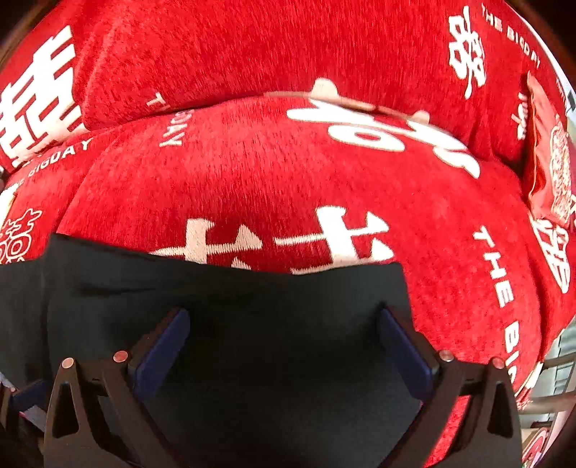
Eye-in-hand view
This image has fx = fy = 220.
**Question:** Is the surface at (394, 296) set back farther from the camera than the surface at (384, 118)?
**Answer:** nope

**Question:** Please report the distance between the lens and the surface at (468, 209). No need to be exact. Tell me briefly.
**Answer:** Close to 21 centimetres.

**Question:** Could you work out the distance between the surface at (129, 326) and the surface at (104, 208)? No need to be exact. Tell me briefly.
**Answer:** It comes to 14 centimetres.

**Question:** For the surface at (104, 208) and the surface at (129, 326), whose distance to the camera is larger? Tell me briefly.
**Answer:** The surface at (104, 208) is farther.

